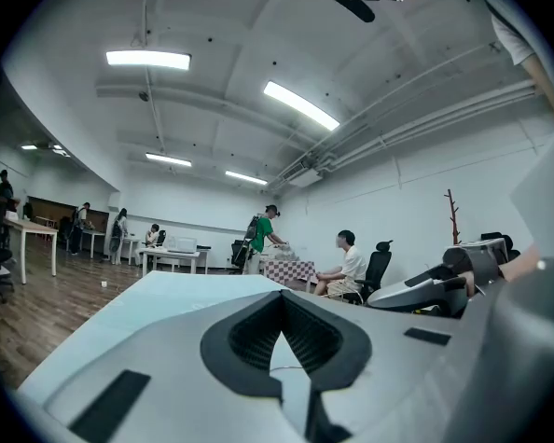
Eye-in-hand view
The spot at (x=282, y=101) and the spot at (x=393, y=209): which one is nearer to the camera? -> The spot at (x=282, y=101).
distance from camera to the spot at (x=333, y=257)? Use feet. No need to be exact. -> 10 ft.
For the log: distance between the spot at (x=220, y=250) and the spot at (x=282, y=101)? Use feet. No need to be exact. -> 13 ft.
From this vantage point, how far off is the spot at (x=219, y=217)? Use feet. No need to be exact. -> 14 ft.
